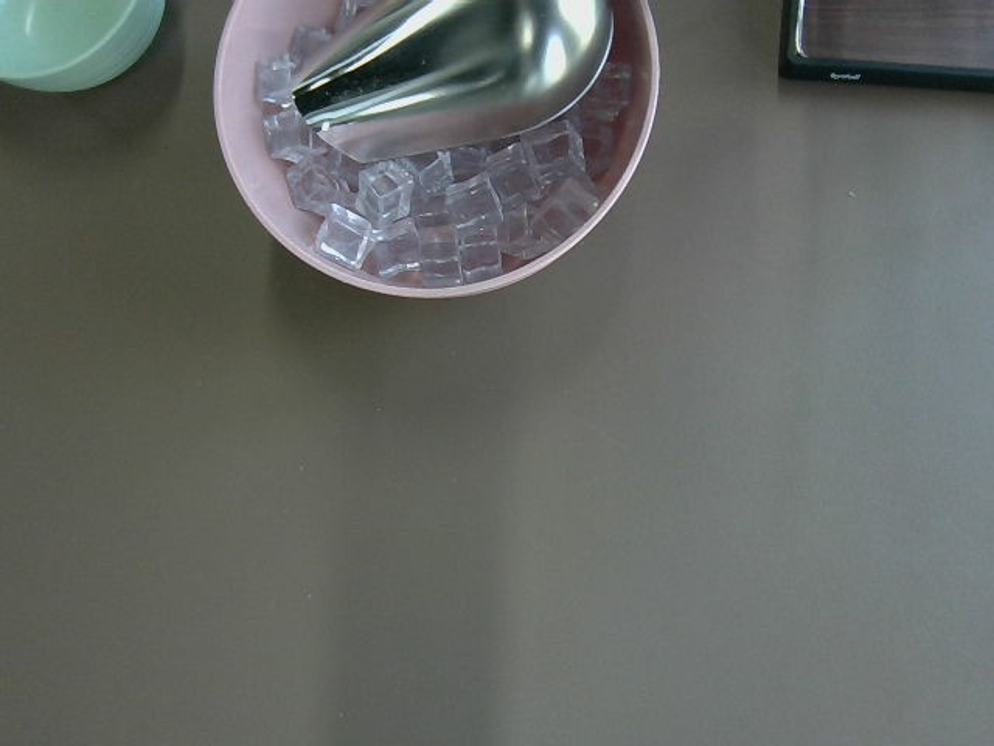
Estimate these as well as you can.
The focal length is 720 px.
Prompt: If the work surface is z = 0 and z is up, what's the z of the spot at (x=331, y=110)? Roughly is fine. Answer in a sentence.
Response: It's 0.08 m up.

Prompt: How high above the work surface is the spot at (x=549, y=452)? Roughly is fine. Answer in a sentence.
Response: Its height is 0.00 m.

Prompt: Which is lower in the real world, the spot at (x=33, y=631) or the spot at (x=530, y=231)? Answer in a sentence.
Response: The spot at (x=33, y=631) is lower.

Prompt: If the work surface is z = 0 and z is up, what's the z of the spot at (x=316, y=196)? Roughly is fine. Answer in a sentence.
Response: Its height is 0.06 m.

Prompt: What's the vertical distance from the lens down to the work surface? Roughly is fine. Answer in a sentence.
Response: The camera is at 0.40 m.

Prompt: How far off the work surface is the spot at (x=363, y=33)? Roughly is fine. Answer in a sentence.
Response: Its height is 0.09 m.

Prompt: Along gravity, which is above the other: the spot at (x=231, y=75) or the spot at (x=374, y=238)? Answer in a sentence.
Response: The spot at (x=231, y=75) is higher.

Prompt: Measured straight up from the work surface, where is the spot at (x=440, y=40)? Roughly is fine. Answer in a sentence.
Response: It's 0.09 m up.

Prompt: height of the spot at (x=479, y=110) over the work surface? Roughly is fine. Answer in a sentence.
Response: It's 0.08 m up.

